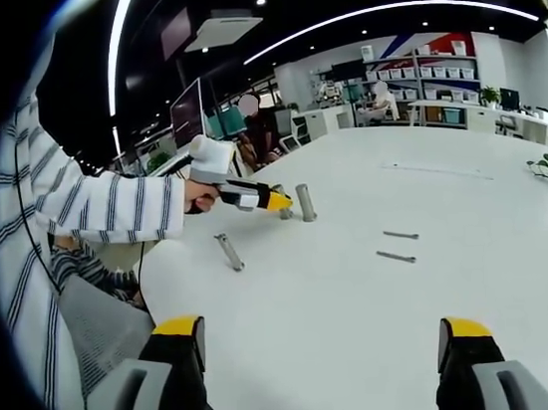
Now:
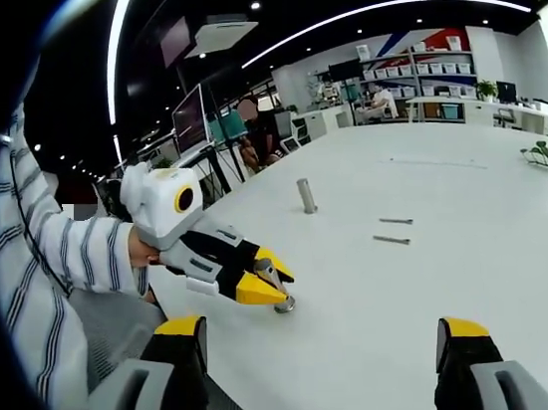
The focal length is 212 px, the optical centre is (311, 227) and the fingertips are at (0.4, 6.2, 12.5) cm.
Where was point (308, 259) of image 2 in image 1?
[305, 271]
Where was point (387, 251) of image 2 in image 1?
[390, 266]
